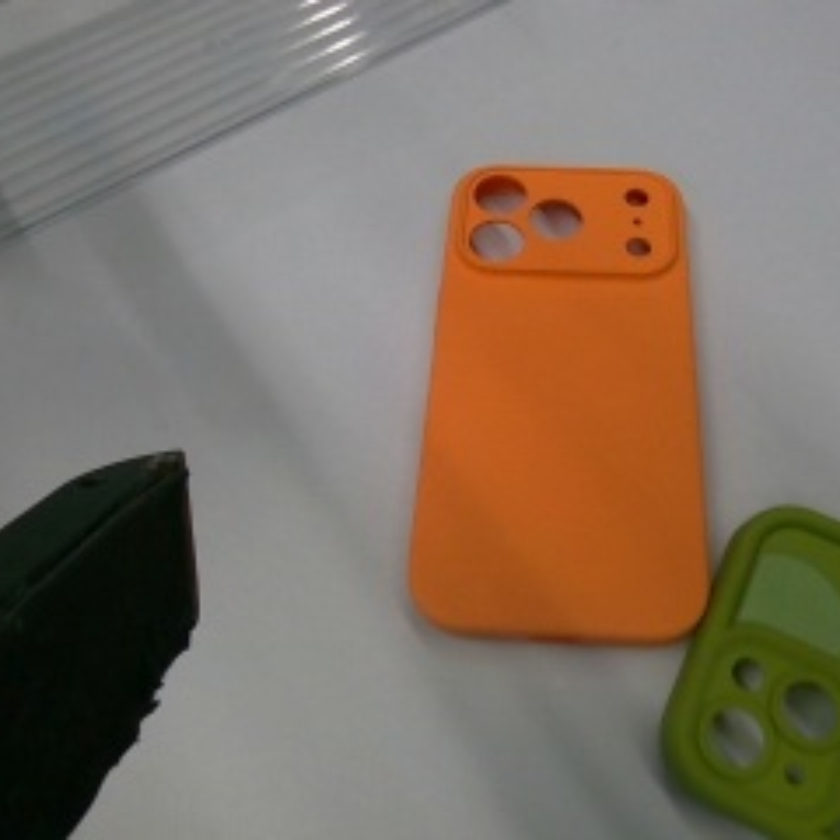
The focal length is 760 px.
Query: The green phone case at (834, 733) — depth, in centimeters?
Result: Approximately 17.0 cm.
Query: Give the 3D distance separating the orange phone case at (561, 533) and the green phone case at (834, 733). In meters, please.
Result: 0.076 m
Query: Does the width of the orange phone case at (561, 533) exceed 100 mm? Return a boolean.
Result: false
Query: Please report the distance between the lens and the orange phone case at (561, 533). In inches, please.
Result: Close to 7.7 in.
